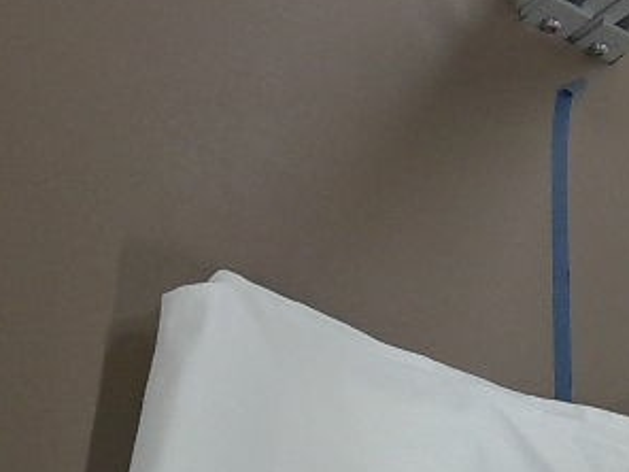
- farther object (the spot at (x=319, y=392) | the spot at (x=551, y=152)): spot at (x=551, y=152)
- camera range to the spot at (x=479, y=339) (inches): 16.7
- depth reading for the spot at (x=517, y=62) (inches): 19.8
- the spot at (x=262, y=43) vs the spot at (x=268, y=415) farther: spot at (x=262, y=43)
- distance from camera to the spot at (x=309, y=443) (inches): 14.2
- Euclidean the spot at (x=479, y=339)–the spot at (x=319, y=392) (inches): 3.5
- Euclidean the spot at (x=517, y=62)–the spot at (x=551, y=152) (inches): 1.9
